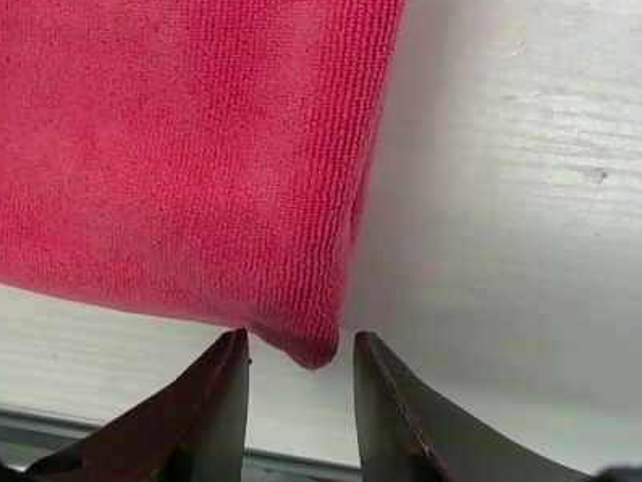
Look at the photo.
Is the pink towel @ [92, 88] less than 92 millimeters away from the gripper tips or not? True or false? true
